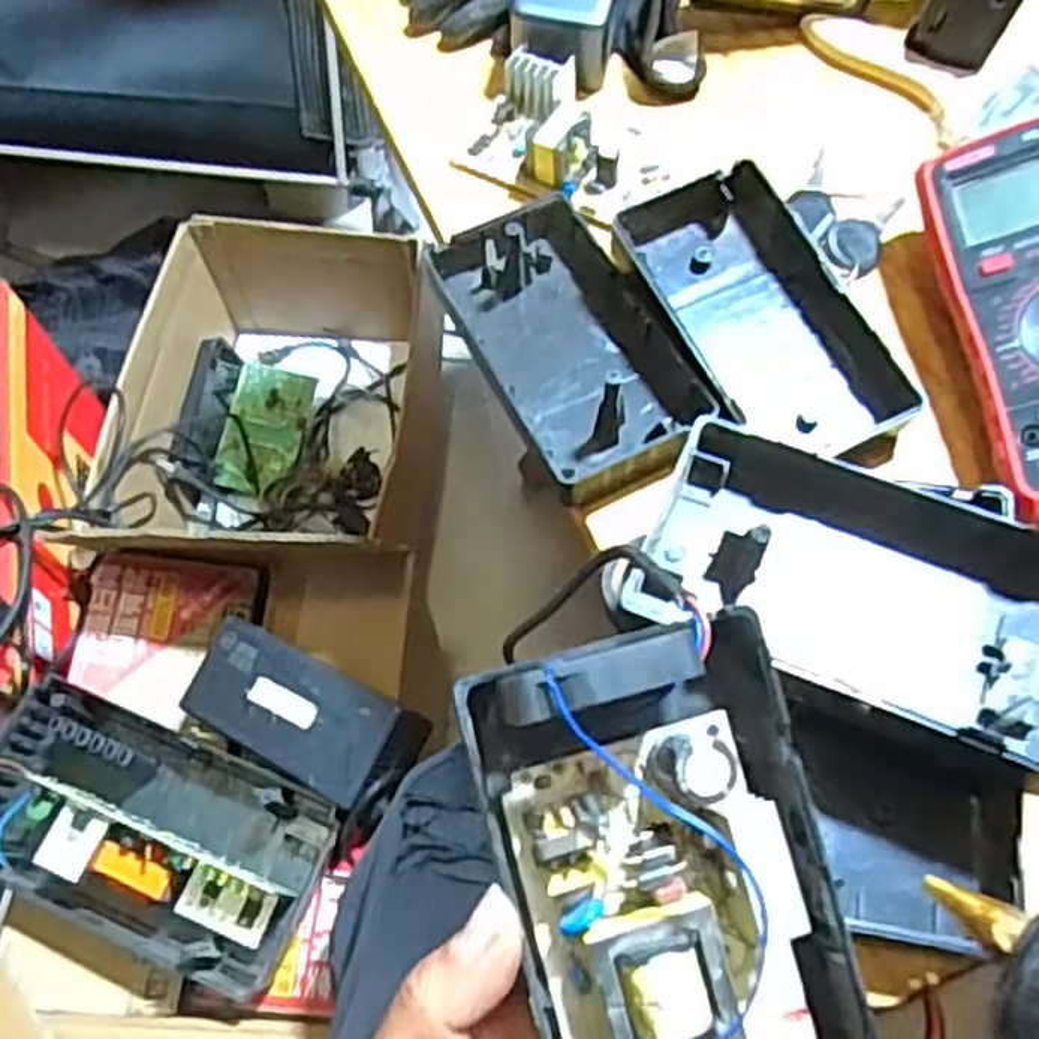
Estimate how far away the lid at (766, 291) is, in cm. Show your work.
Edge pixels: (670, 190), (857, 452)
Actual size ≈ 15.0 cm
Apparent size = √((857 - 670)² + (452 - 190)²) = 322 px
Focal length ≈ 1020 px
Distance = focal length · actual size / apparent size = 1020 · 15.0 / 322 = 47.5 cm
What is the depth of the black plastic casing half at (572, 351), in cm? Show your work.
Edge pixels: (501, 215), (641, 480)
Actual size ≈ 14.1 cm
Apparent size = √((641 - 501)² + (480 - 215)²) = 300 px
Distance = focal length · actual size / apparent size = 1020 · 14.1 / 300 = 47.9 cm
